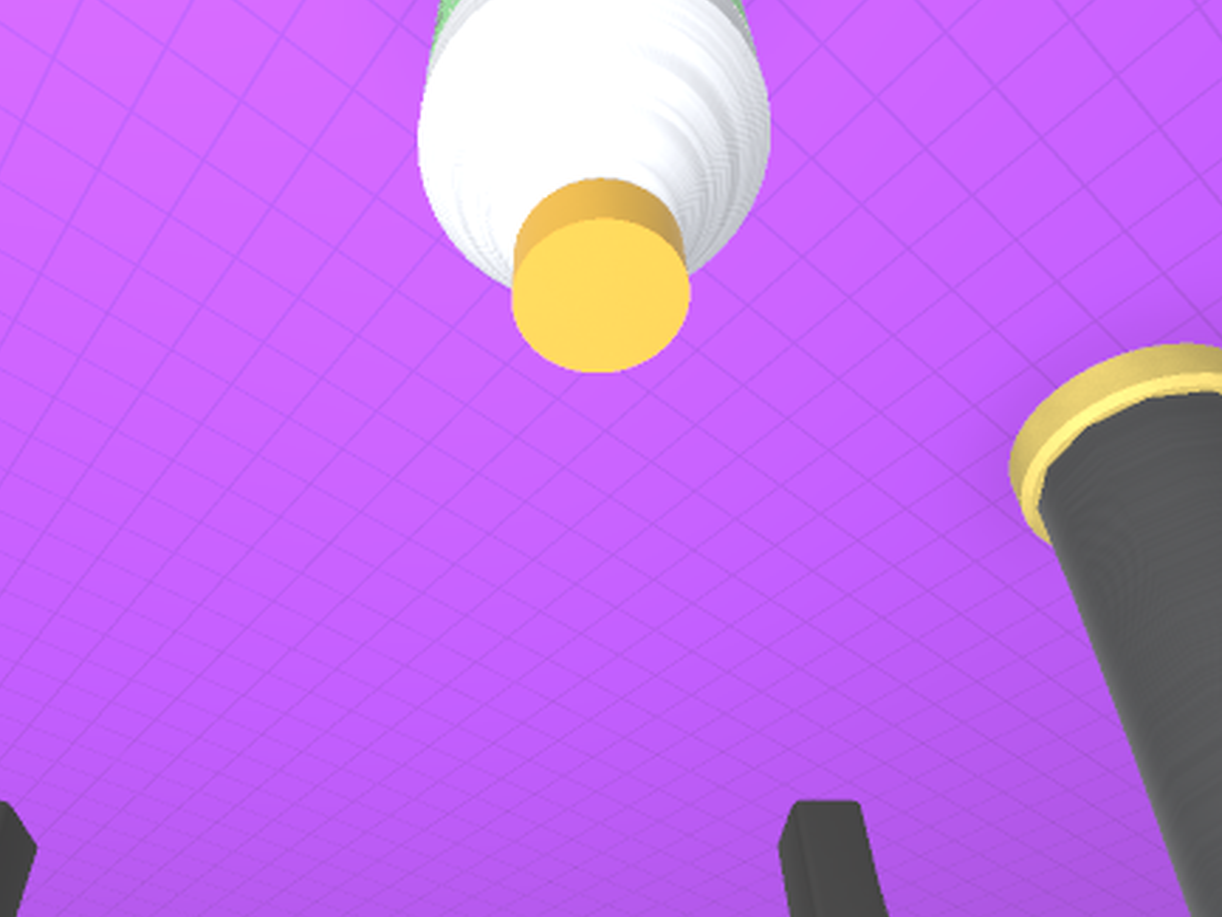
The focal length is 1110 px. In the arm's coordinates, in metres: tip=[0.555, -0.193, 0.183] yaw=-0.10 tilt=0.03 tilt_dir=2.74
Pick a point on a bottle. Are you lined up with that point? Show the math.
Bottle: pixel (591, 122)
Spot straight below the gripper: (475, 132)
Gap right in the image ≈ 0.020 m
Gap up in the image ≈ 0.007 m
Image right, in the arm's axes = (cos(yaw), sin(yaw)) = (cos(-0.10), sin(-0.10)) = (0.995, -0.100)
Image up, in the arm's axes = (-sin(yaw), cos(yaw)) = (0.100, 0.995)
Move = gap right × image right + gap up × image up = 0.020 × (0.995, -0.100) + 0.007 × (0.100, 0.995) = (0.021, 0.005) m
Goal = tip + move = (0.555, -0.193) + (0.021, 0.005) = (0.576, -0.188) m
Length of the move = √(0.021² + 0.005²) = 0.022 m
Lined up (within 0.02 m)? 0.022 ≥ 0.02, so no
